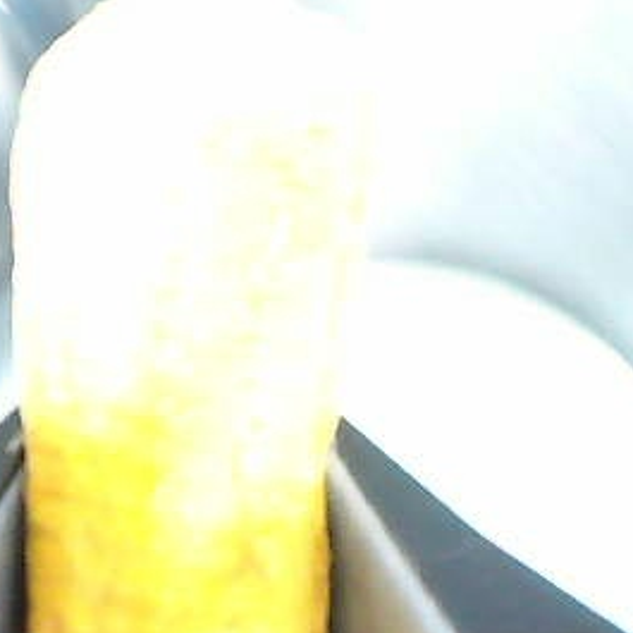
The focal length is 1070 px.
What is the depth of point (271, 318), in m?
0.10
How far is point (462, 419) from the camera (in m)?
0.35
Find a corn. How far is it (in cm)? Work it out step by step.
Position in the image: (182, 440)
Opposite edges: (20, 383), (335, 383)
Size in pixels = 335 − 20 = 315 px
Physical size ≈ 3.2 cm
Depth = focal length × physical size ÷ size in pixels = 1070 × 3.2 ÷ 315 = 10.9 cm
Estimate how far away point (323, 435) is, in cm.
10.9
